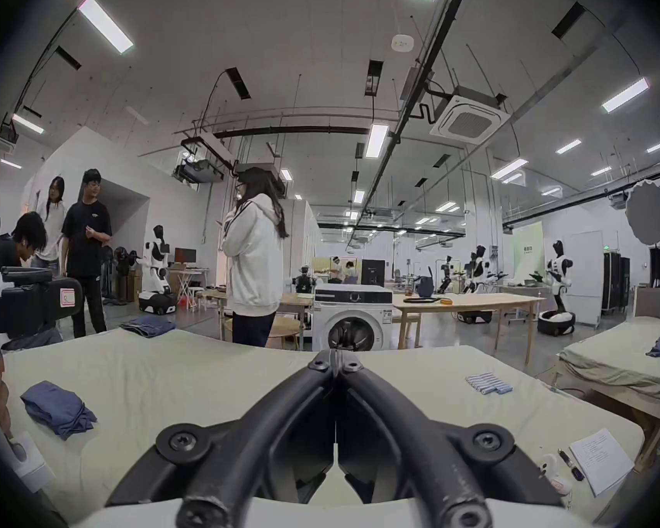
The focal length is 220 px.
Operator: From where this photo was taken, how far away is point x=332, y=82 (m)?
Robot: 4.04m.
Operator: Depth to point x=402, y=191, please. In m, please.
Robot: 9.67m.
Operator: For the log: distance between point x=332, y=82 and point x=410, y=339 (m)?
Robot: 5.69m.
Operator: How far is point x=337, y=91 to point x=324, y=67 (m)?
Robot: 0.84m.
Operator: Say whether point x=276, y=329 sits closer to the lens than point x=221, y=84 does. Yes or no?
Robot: Yes.
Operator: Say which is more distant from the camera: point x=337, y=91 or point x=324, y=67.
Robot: Point x=337, y=91.
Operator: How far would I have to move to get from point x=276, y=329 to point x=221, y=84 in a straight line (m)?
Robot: 5.88m.
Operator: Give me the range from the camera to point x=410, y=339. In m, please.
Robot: 3.15m.
